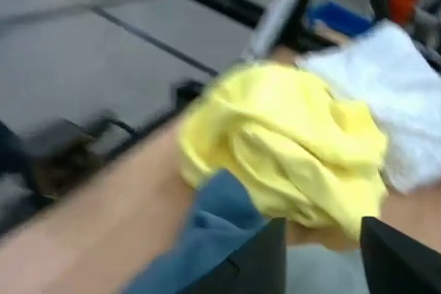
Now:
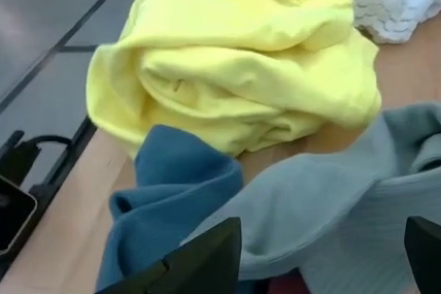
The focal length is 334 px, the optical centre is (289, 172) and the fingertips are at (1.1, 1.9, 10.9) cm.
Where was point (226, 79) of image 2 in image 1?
[290, 166]
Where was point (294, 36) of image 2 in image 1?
[344, 160]
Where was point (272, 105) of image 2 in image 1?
[308, 198]
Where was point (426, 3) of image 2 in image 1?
[427, 176]
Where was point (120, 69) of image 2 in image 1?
[223, 121]
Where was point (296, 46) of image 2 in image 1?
[340, 166]
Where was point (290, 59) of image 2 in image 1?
[332, 171]
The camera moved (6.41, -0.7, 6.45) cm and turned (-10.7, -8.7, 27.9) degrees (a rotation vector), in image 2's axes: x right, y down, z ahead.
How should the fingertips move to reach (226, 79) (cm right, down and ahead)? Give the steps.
In image 1: (290, 166)
Lens distortion: small
Without the rotation = (290, 166) rotated by (10.7, 8.7, -27.9) degrees = (321, 92)
Disparity in x = 321 - 226 = 95 px
Pixels from centre = 321 - 289 = 32 px
Depth = (focal length * move right - pixels from centre * move ahead) / disparity = (334 * 6.41 - 32 * 6.45) / 95 = (2140.94 - 206.4) / 95 = 1934.54 / 95 = 20.4 cm
Right of the camera = (x - centre x) * depth / focal length = (226 - 289) * 20.4 / 334 = -3.8 cm
Down from the camera = (y - centre y) * depth / focal length = (79 - 172) * 20.4 / 334 = -5.7 cm
From the fingertips = (right, down, depth) - fingertips = (-3.8, -5.7, 20.4) - (1.1, 1.9, 10.9) = (-4.9, -7.6, 9.5) cm
Between the fingers? no
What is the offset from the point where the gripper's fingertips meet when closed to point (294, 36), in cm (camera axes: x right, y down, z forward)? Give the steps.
In image 1: (344, 160)
Lens distortion: small
Without the rotation = (344, 160) rotated by (10.7, 8.7, -27.9) degrees = (370, 58)
Disparity in x = 370 - 294 = 76 px
Pixels from centre = 370 - 289 = 81 px
Depth = (focal length * move right - pixels from centre * move ahead) / disparity = (334 * 6.41 - 81 * 6.45) / 76 = (2140.94 - 522.45) / 76 = 1618.49 / 76 = 21.3 cm
Right of the camera = (x - centre x) * depth / focal length = (294 - 289) * 21.3 / 334 = 0.3 cm
Down from the camera = (y - centre y) * depth / focal length = (36 - 172) * 21.3 / 334 = -8.7 cm
From the fingertips = (right, down, depth) - fingertips = (0.3, -8.7, 21.3) - (1.1, 1.9, 10.9) = (-0.8, -10.6, 10.4) cm
Between the fingers? no
